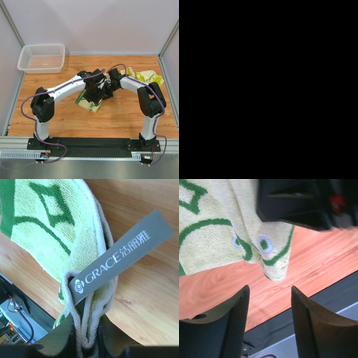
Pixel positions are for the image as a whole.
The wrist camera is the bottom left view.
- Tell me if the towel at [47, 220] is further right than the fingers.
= no
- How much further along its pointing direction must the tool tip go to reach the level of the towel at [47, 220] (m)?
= 0.070
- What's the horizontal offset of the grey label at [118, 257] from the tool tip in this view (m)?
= right: 0.015
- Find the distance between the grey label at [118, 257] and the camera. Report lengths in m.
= 0.093
